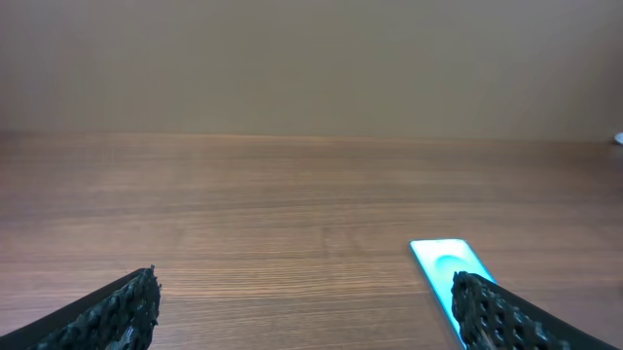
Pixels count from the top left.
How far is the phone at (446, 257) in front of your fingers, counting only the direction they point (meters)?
0.205 m ahead.
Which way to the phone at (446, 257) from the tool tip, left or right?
I'm going with right.
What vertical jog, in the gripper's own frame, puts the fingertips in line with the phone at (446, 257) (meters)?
Go 0.164 m down.
